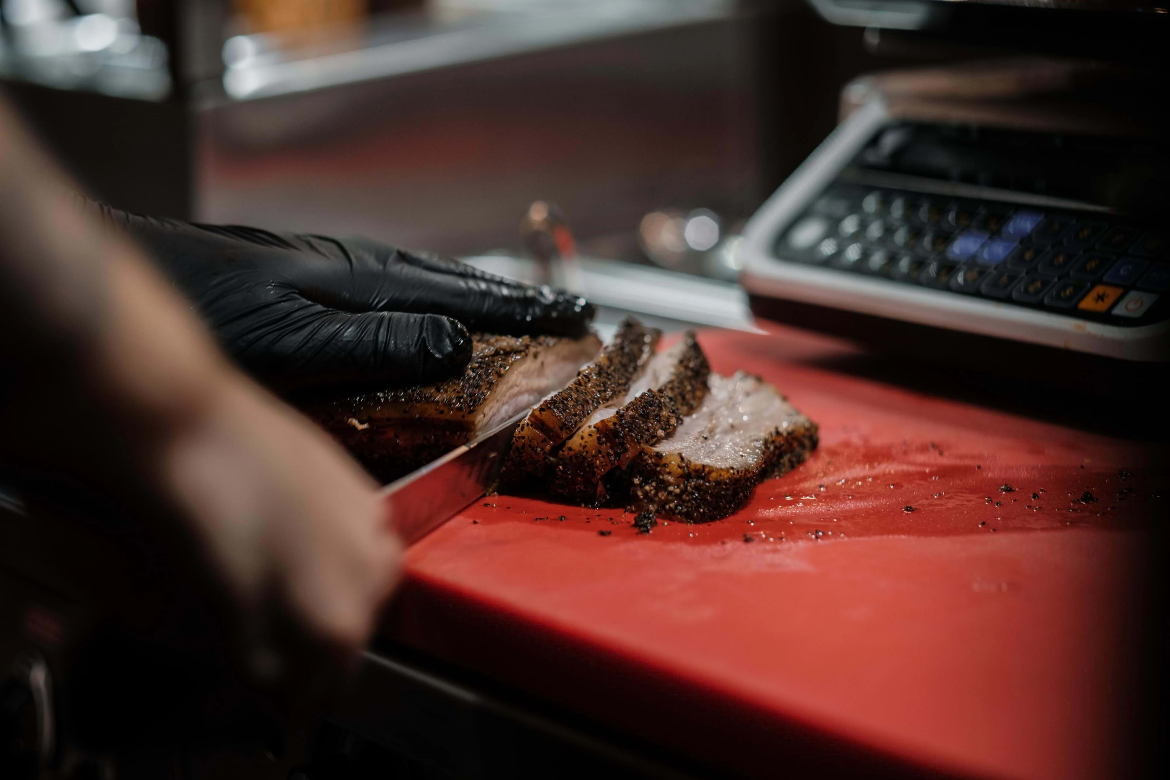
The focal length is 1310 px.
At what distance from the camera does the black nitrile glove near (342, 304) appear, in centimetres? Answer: 52.0 centimetres
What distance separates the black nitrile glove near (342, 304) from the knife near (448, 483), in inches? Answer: 3.6 inches
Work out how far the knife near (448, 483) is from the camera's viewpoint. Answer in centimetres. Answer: 48.2 centimetres
